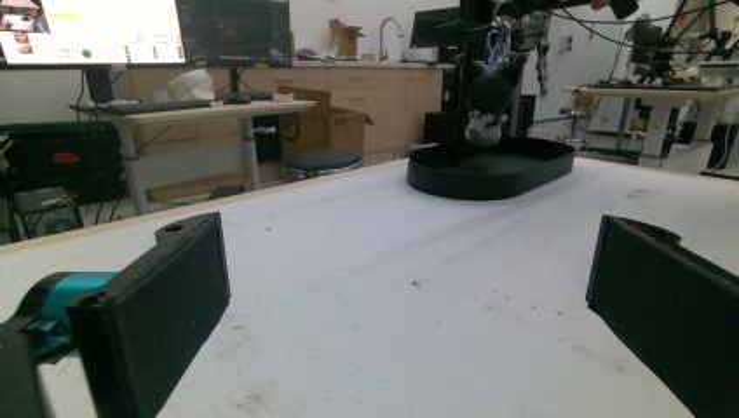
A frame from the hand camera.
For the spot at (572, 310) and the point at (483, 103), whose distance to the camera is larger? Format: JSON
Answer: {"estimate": "point at (483, 103)"}
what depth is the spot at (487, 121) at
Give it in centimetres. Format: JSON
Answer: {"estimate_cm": 53.8}
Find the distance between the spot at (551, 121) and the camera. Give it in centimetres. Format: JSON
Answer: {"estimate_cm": 440.0}
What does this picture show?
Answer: A robot gripper's two black fingers reach over a white tabletop with a black tray on it, in a room with desks, monitors and cabinets.
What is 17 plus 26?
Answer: 17 plus 26 is 43.
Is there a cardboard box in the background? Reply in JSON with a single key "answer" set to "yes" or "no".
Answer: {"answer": "yes"}
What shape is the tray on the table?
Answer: The tray is an elongated oval with rounded ends.
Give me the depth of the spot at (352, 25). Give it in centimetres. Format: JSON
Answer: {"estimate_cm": 321.7}
